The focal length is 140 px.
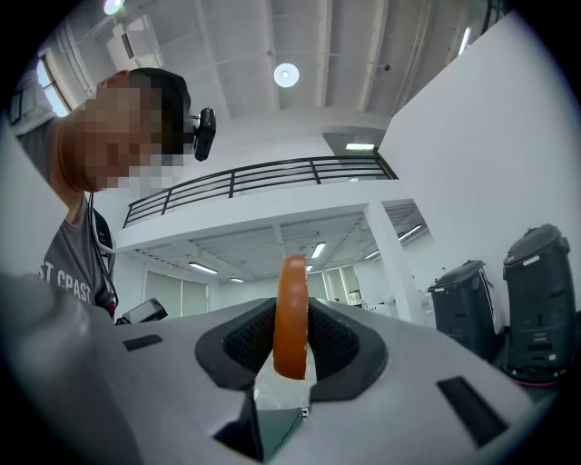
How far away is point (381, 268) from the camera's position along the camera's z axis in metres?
6.38

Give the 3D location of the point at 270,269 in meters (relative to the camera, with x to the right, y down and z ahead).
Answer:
(-0.789, 1.434, 5.234)

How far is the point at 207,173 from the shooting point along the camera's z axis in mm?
2592

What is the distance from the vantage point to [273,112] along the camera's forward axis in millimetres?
3328

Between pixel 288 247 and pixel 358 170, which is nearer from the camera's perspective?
pixel 358 170

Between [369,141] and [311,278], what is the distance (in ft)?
21.60

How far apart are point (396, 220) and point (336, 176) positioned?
7.785 ft

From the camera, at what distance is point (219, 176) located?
2.35 metres

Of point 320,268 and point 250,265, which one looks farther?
point 320,268

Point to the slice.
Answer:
(290, 313)

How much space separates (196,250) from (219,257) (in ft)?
2.88

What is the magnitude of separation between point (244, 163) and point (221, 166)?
53.2 cm

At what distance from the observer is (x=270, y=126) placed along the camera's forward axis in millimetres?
3001

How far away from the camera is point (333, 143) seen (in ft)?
14.51

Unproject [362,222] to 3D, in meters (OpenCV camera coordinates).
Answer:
(1.572, -0.211, 2.828)

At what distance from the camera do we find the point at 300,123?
2992 millimetres

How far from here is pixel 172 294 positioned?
3.44 meters

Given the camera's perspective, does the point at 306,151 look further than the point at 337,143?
No
